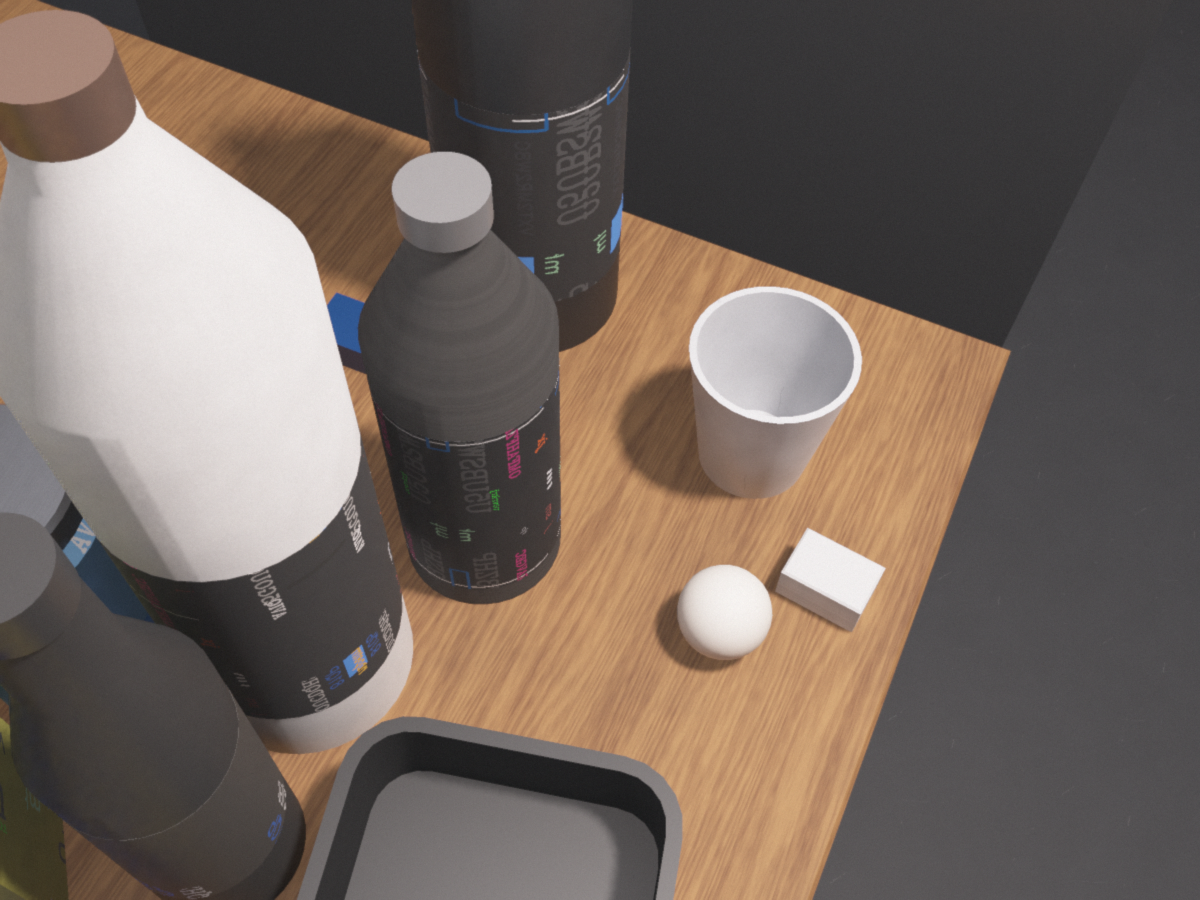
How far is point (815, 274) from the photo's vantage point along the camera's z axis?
35.88 inches

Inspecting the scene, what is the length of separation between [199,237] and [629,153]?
65.1 centimetres

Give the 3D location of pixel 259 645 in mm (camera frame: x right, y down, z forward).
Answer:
(-113, 65, 398)

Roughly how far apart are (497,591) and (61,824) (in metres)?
0.19

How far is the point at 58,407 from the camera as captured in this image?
0.29 m

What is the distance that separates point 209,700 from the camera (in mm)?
350

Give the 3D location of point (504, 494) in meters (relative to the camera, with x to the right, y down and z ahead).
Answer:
(-0.036, 0.017, 0.453)

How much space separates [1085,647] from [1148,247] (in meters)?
0.65

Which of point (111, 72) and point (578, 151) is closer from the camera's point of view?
point (111, 72)

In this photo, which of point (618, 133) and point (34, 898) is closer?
point (34, 898)

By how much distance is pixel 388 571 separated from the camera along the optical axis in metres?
0.44

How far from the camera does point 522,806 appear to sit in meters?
0.47

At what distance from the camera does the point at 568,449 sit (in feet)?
1.87

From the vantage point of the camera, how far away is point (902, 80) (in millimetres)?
745

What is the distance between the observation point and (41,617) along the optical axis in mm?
275

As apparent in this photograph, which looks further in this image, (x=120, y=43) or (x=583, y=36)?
(x=120, y=43)

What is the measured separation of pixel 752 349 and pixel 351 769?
10.07 inches
